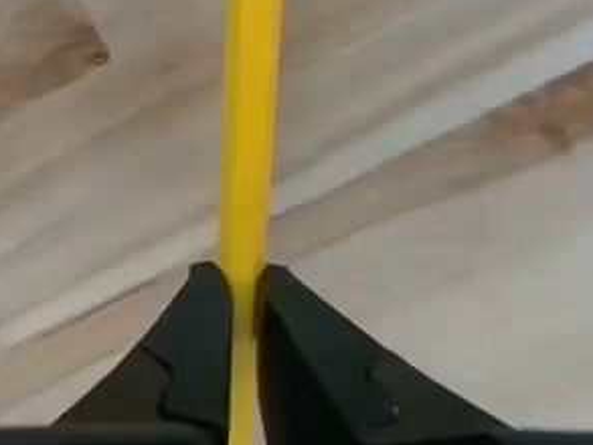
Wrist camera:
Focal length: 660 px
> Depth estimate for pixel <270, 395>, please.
3.6 inches
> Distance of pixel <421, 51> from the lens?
5.0 inches
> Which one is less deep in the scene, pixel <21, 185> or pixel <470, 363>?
pixel <21, 185>
